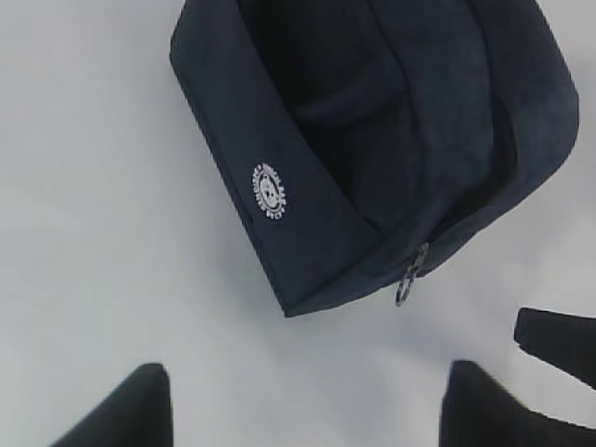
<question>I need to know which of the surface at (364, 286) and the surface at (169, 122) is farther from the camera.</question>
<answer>The surface at (169, 122).</answer>
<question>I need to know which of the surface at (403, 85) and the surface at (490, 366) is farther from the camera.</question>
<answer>The surface at (490, 366).</answer>
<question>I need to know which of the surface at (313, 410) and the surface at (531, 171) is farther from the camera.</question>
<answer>The surface at (313, 410).</answer>
